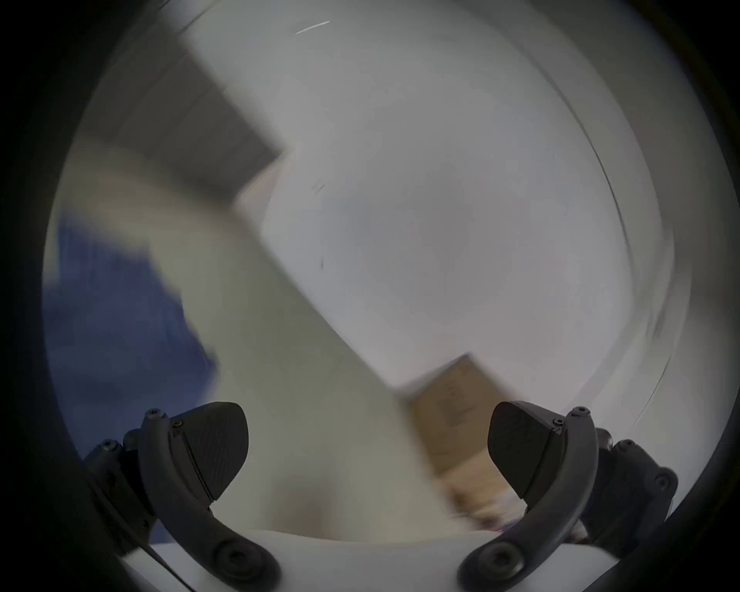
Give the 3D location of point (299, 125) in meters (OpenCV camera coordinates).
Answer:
(-0.391, -0.938, 0.917)

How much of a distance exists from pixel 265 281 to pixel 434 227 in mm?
862

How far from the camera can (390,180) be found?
40.02 inches

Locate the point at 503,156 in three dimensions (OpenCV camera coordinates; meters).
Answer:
(0.810, -0.857, 0.990)

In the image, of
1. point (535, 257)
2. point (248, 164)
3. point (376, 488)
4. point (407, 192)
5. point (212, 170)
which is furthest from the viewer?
point (535, 257)

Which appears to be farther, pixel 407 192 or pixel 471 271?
pixel 471 271

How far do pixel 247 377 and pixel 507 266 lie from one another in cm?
135.7

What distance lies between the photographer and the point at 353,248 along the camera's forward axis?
108.5 centimetres

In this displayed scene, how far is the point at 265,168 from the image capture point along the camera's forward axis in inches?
37.37

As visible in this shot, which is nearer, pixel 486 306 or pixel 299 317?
pixel 299 317

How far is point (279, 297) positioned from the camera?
861mm

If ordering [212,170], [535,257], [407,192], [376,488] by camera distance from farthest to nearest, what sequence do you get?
[535,257]
[407,192]
[212,170]
[376,488]

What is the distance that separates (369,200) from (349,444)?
3.396ft

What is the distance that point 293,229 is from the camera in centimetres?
104.8

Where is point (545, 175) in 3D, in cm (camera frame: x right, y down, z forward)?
(118.8, -82.7, 101.4)

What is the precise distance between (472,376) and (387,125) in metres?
1.41

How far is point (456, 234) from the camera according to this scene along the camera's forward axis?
1.09m

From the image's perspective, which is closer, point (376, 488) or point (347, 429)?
point (376, 488)

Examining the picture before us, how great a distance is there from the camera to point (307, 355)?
0.72m

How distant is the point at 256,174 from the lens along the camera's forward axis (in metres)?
0.93

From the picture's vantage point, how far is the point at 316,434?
1.478 feet

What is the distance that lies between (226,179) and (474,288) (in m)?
1.39

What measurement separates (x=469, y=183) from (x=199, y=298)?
1.30 metres
